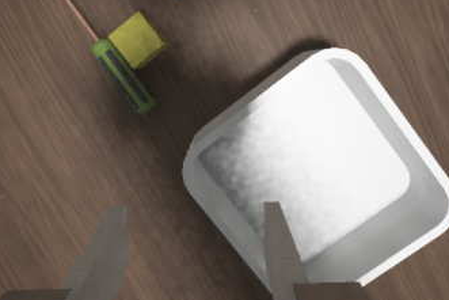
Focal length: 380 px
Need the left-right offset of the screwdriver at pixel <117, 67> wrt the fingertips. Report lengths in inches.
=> Estimate: 2.5 in left.
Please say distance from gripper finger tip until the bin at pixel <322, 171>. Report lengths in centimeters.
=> The fingertips are 17.4 cm from the bin at pixel <322, 171>.
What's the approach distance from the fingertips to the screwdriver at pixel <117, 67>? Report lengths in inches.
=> Around 5.5 in forward.
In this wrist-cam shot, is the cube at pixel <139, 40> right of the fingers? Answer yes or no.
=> no
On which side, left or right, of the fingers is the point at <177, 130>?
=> Left, judging by the image.
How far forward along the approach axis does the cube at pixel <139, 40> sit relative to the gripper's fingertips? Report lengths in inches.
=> About 5.1 in.
